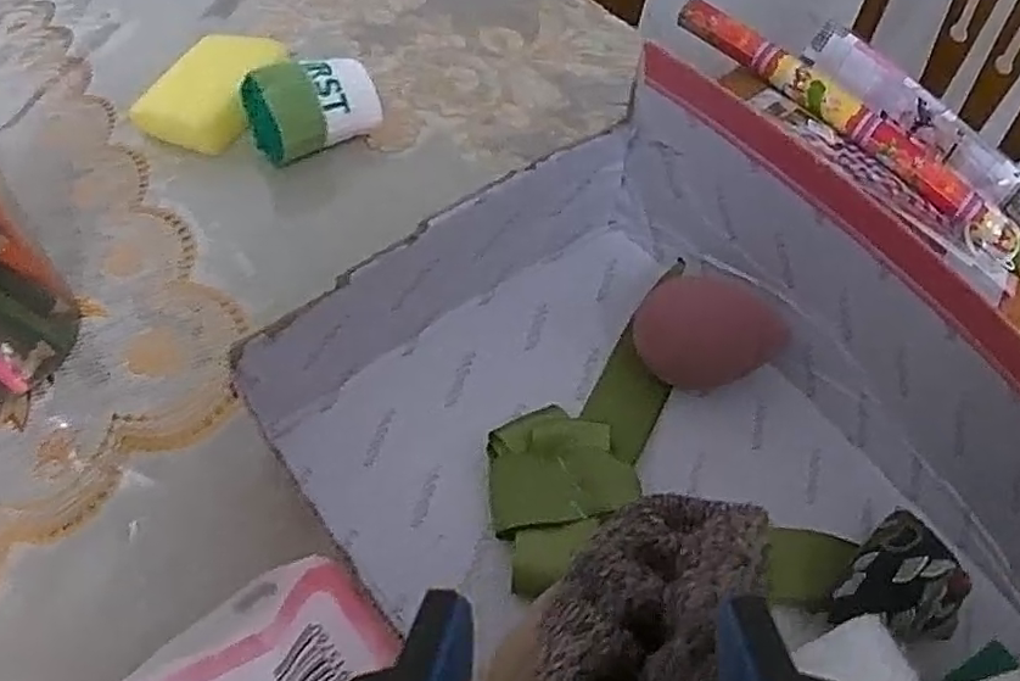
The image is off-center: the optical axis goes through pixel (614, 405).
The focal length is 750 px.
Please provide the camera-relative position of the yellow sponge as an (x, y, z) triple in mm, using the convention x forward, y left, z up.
(283, 181, 142)
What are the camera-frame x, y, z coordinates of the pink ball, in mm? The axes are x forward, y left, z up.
(245, -39, 29)
